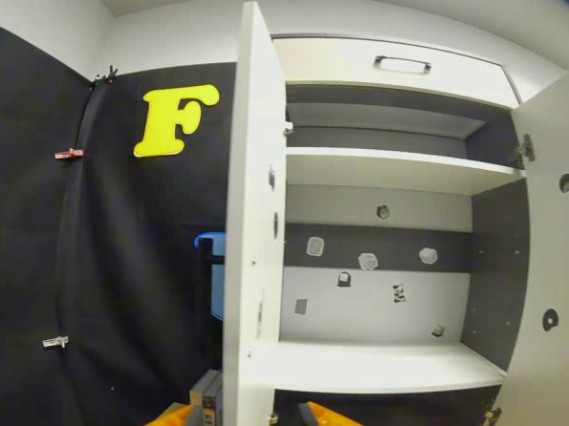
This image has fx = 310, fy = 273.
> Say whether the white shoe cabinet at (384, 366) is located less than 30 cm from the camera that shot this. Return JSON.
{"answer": false}
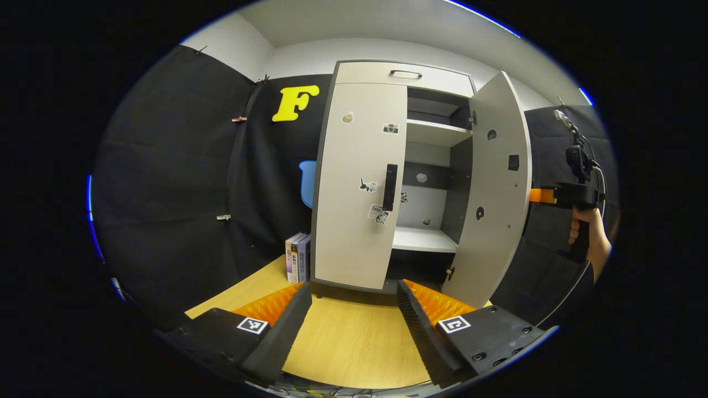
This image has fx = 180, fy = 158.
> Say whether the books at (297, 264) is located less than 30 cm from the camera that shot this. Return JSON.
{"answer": false}
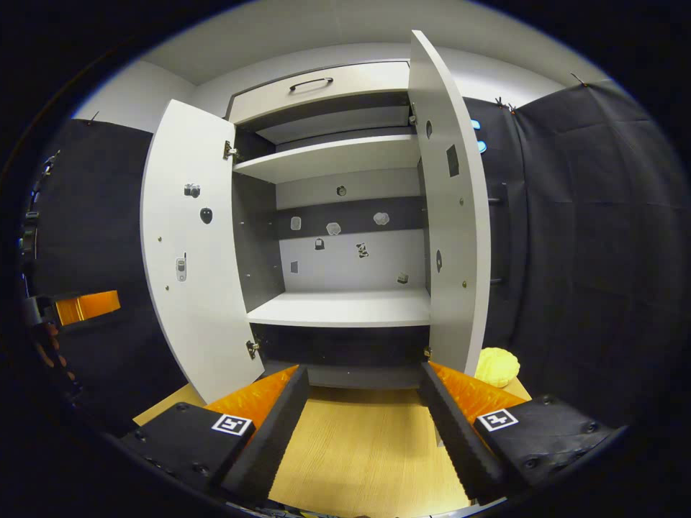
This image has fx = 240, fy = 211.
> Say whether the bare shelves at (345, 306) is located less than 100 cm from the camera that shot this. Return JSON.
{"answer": true}
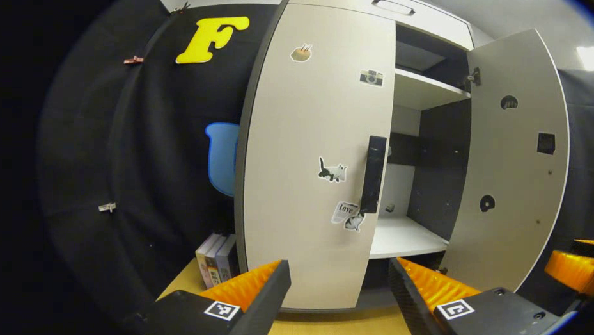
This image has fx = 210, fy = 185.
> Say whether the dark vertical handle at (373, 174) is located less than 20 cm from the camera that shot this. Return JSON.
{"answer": false}
